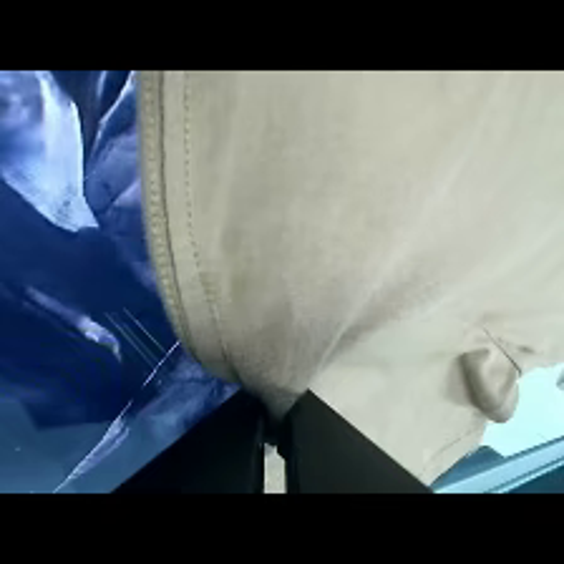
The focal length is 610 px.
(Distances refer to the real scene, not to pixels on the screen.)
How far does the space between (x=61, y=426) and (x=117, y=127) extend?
0.306ft

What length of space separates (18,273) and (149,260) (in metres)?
0.037

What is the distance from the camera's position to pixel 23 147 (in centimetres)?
14.0

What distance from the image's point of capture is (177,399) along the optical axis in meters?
0.212

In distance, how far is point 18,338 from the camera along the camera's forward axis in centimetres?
16.3

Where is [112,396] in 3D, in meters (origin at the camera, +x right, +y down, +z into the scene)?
(-0.048, 0.033, 0.192)

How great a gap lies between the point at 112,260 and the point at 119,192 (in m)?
0.020

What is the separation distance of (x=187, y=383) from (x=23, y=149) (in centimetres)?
10.0

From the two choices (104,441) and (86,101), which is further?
(104,441)

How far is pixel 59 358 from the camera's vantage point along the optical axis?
0.571 ft

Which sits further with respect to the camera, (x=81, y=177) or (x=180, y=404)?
(x=180, y=404)

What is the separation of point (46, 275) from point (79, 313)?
0.054ft

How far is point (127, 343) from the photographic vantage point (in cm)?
18.7

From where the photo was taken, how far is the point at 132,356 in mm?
190

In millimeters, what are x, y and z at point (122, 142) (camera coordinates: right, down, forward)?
(-36, -38, 155)

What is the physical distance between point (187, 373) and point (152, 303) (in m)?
0.035

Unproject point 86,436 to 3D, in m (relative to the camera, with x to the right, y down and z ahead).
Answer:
(-0.057, 0.046, 0.194)

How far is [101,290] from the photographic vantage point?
0.564 ft

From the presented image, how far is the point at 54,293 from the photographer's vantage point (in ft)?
0.536

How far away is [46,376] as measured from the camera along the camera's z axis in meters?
0.174

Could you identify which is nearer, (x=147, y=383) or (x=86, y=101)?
(x=86, y=101)
